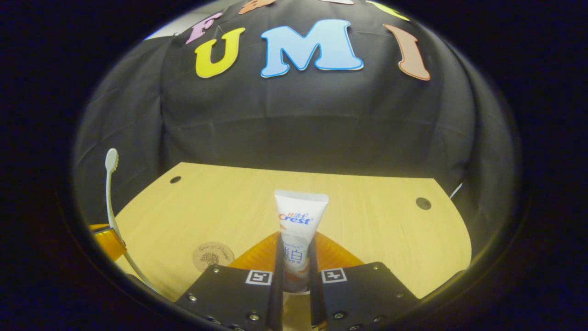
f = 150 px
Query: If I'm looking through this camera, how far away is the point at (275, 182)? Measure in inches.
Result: Roughly 16.3 in from the viewpoint.
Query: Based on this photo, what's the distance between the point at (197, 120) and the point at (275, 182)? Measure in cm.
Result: Estimated: 56.9 cm.
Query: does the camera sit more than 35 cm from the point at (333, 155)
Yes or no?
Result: yes
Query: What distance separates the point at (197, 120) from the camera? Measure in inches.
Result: About 23.2 in from the camera.
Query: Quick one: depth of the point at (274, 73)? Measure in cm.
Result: Roughly 39.6 cm from the viewpoint.
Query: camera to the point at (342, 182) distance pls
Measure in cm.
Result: It's roughly 40.6 cm from the lens.
